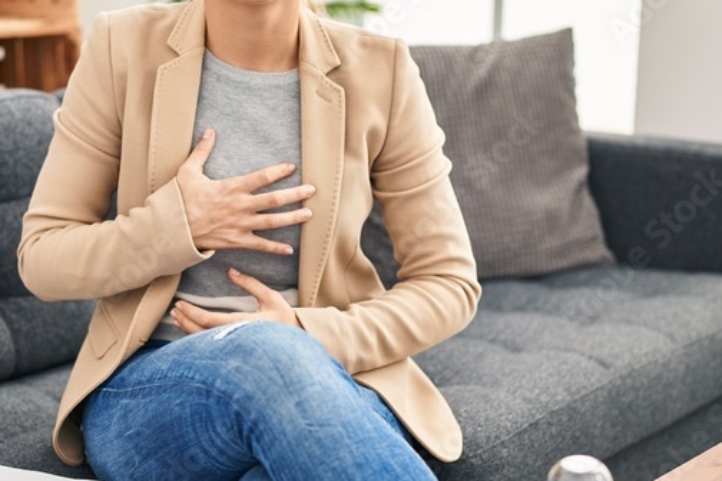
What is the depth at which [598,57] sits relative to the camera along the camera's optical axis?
320cm

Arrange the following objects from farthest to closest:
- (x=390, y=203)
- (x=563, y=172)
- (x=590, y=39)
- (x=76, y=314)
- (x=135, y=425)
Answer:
(x=590, y=39) > (x=563, y=172) > (x=76, y=314) > (x=390, y=203) > (x=135, y=425)

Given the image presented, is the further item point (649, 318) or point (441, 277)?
point (649, 318)

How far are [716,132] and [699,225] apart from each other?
1.08ft

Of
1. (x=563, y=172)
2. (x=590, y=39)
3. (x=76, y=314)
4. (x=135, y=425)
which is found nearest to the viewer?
(x=135, y=425)

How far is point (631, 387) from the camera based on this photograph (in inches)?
78.3

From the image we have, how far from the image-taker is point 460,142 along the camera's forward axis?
2.47 metres

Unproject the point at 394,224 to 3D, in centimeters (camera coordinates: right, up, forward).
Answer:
(5, 2, 171)

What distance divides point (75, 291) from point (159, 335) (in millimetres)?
125

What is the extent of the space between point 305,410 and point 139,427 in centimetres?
25

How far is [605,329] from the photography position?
216 centimetres

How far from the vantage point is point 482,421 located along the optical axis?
175 cm

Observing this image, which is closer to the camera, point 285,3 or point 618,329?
point 285,3

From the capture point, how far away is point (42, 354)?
6.49 ft

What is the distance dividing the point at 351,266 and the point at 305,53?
0.29 metres

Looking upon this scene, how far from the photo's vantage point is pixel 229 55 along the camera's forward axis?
5.43 feet

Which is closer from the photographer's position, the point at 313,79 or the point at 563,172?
the point at 313,79

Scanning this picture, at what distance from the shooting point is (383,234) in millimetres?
2317

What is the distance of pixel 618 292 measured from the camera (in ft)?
7.85

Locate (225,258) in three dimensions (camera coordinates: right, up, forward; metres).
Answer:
(-0.18, -0.02, 1.61)

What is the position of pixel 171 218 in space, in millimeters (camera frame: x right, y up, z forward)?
(-230, 27, 1508)

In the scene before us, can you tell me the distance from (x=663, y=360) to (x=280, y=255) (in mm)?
769

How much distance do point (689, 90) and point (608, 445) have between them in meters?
1.08
